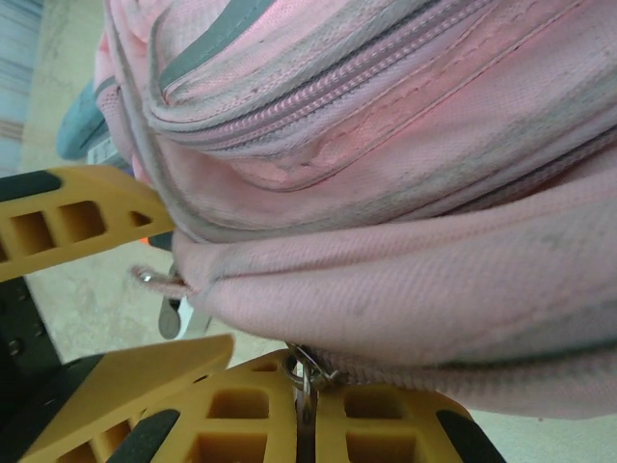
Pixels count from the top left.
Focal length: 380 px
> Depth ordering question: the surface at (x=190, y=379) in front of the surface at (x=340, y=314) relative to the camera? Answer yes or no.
no
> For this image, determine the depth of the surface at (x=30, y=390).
13.7 centimetres
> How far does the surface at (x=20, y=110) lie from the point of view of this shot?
67.1 centimetres
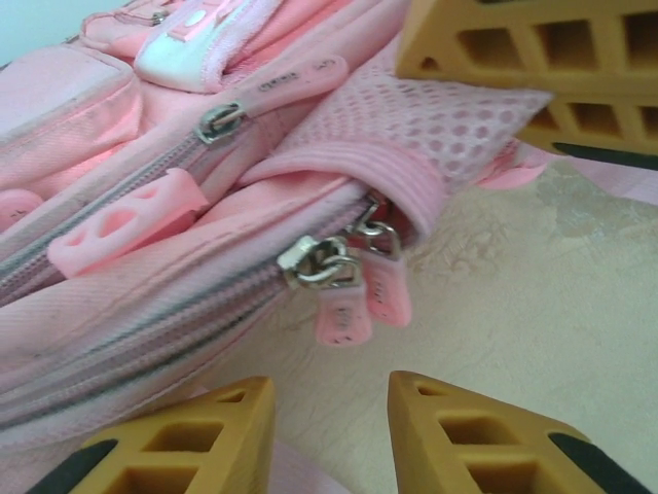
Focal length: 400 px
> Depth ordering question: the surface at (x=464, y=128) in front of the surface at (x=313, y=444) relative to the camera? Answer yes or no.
yes
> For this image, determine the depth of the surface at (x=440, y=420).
7.0 centimetres
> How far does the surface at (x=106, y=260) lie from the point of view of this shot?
7.0 centimetres
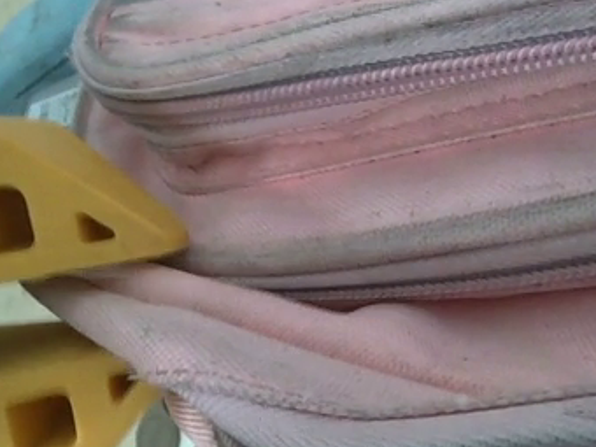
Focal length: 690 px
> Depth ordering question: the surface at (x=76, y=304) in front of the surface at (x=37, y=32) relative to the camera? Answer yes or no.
yes
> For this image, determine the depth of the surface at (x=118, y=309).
10.4 centimetres
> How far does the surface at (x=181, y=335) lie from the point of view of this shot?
9.4 centimetres
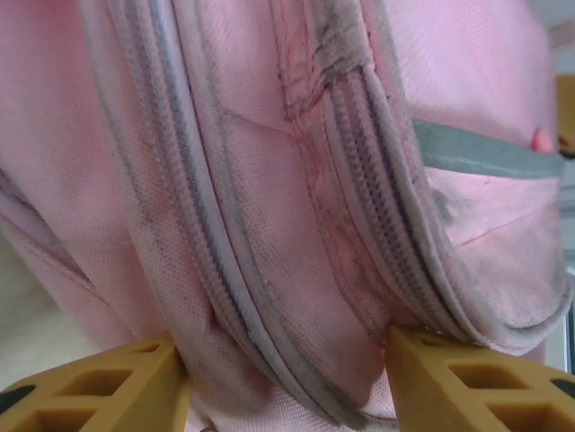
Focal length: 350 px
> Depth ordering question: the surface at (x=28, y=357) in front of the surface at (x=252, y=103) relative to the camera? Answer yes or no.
no
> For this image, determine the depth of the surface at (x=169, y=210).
7.0 centimetres
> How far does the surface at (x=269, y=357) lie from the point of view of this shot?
7.5 centimetres
